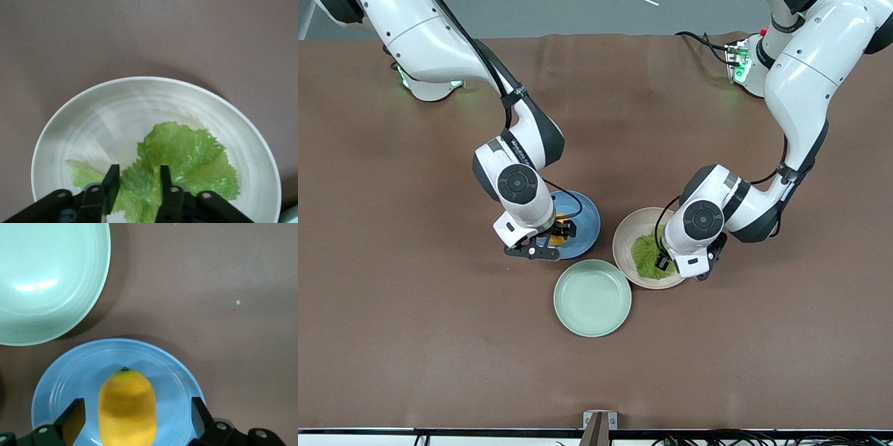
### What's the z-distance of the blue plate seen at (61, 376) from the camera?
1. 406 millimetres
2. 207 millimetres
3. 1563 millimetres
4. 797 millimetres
2.

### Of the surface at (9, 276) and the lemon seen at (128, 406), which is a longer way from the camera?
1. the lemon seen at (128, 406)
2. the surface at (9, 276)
2.

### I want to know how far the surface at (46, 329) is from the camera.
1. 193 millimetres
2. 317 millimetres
1.

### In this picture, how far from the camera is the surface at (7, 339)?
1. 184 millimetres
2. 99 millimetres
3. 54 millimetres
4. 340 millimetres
1.

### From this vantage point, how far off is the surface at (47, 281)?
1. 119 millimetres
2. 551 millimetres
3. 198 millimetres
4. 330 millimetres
3.

